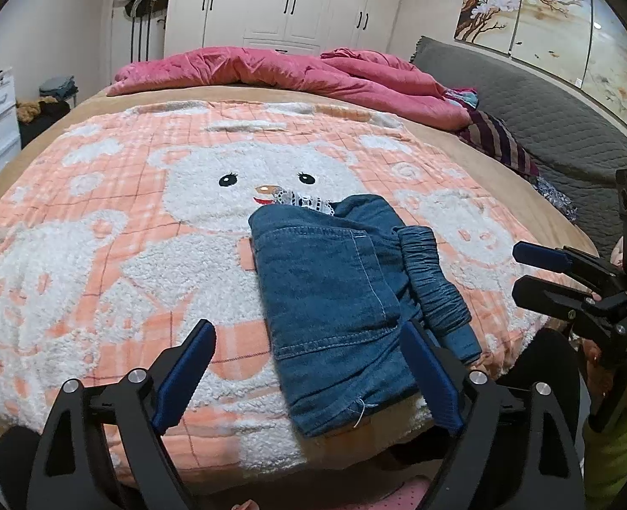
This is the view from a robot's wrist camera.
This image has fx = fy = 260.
(1) Order point (467, 258) and the crumpled pink quilt near (285, 70) by distance to the camera: which is closest?
Solution: Point (467, 258)
(2) Is point (284, 424) or is point (171, 272) the farther one from the camera?
Solution: Point (171, 272)
(3) Tell me the distance from the viewpoint to the peach teddy-bear blanket near (94, 240). A rough figure will do. Write numbers in words.
Solution: Two hundred eleven millimetres
(4) Give the 3D distance separating the peach teddy-bear blanket near (94, 240) and the crumpled pink quilt near (285, 70). A rough figure will do. Write numbers in words.
Solution: Nine hundred sixty-six millimetres
(5) What's the depth to point (146, 63)? A rough figure will do. Write numbers in words.
Solution: Seven hundred forty-eight millimetres
(6) Point (379, 249) is less than 300 millimetres from camera, true?
Solution: Yes
(7) Please report the distance between the lens and point (371, 356). A rough figure will do. Write numbers in words.
Solution: One hundred fifty-three millimetres
